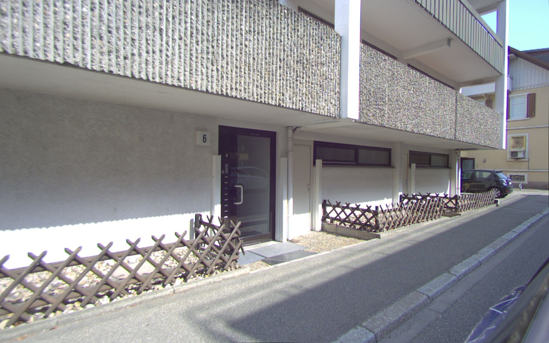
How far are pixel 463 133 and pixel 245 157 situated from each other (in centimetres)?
626

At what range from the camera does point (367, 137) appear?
8.16m

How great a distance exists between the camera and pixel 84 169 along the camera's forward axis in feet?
12.1

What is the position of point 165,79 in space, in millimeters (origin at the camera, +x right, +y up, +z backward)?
(-1052, 857, -2838)

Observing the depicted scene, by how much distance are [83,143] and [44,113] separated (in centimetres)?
51

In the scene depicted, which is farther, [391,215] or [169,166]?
[391,215]

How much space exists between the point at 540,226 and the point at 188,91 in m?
9.65

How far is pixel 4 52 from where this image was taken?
2140mm

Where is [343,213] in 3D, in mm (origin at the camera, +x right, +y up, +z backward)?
(1888, -1124, -7338)

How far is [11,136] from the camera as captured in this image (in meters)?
3.23

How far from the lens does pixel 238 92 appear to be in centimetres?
335

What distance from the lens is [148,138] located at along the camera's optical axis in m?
4.20

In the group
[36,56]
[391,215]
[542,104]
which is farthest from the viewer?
[542,104]

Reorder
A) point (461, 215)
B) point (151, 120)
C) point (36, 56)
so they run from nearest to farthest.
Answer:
point (36, 56) < point (151, 120) < point (461, 215)

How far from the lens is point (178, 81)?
290 cm

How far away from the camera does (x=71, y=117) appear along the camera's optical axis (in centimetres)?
361

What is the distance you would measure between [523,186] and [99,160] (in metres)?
28.1

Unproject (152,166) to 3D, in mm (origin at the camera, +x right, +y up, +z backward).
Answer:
(-1759, 24, -4226)

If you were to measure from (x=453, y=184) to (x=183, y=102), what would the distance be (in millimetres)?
12435

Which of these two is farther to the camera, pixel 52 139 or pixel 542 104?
pixel 542 104

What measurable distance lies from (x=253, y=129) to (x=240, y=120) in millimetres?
348

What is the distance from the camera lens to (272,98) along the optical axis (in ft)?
12.1

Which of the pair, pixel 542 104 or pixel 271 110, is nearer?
pixel 271 110
